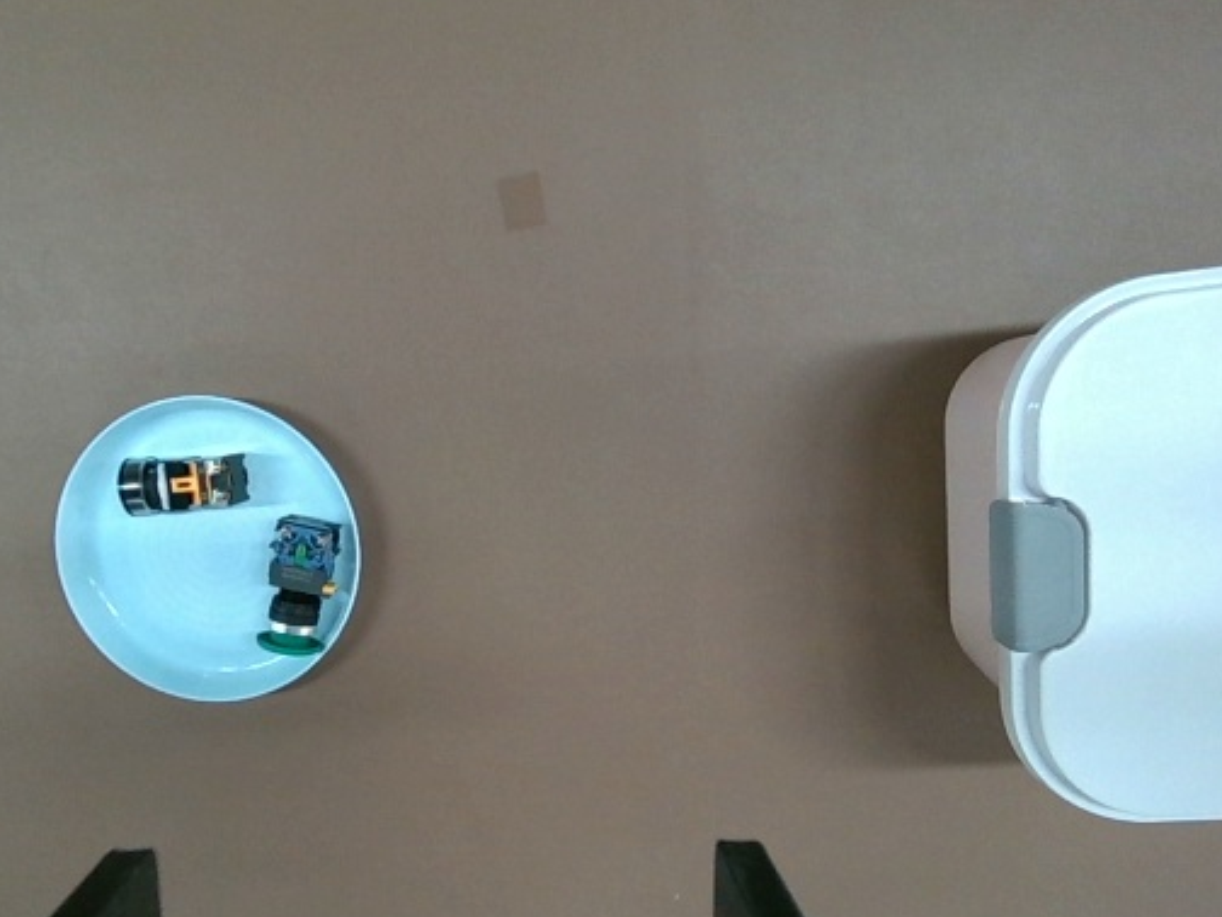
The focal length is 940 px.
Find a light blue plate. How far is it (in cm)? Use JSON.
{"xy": [170, 617], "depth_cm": 58.4}
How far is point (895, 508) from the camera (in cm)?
54.3
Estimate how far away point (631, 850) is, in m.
0.587
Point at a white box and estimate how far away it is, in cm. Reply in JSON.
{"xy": [1148, 547], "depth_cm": 38.5}
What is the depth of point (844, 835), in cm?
57.6
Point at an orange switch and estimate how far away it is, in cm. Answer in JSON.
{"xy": [190, 481], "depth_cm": 53.3}
